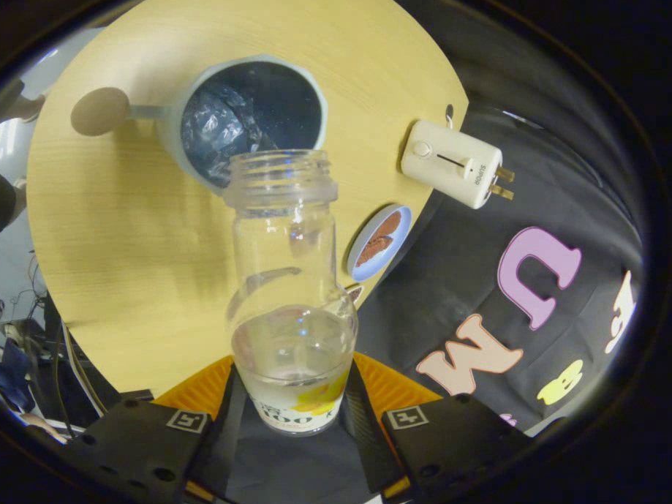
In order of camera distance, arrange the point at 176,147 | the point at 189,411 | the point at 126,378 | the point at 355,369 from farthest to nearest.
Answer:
1. the point at 126,378
2. the point at 355,369
3. the point at 176,147
4. the point at 189,411

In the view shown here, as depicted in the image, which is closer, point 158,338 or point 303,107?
point 303,107

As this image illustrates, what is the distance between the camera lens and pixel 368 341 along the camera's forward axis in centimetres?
90.0

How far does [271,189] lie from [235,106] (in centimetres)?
15.7

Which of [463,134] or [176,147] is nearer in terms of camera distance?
[176,147]

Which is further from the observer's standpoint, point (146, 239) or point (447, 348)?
point (447, 348)

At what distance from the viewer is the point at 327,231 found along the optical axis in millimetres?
90

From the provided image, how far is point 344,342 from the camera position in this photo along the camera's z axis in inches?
3.92

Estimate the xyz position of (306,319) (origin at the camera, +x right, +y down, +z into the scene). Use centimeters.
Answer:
(-1.1, 3.1, 9.2)

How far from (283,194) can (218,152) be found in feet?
0.488

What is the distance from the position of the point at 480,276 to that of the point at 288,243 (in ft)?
2.595

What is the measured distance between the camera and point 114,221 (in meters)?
0.149

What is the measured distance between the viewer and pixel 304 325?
91mm

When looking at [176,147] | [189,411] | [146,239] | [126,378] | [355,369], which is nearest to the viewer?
[189,411]

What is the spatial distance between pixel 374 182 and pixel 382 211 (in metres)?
0.070

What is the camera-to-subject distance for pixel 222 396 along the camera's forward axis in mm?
81

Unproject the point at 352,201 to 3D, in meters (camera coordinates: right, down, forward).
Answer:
(0.029, -0.097, 0.394)

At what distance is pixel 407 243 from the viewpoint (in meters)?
0.839

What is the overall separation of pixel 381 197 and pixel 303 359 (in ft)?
1.366

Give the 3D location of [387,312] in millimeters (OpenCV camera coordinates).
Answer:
(201, 261, 873)

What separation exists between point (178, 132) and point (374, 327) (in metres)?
0.937

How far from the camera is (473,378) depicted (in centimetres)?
62.2

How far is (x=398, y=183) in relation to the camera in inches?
18.56
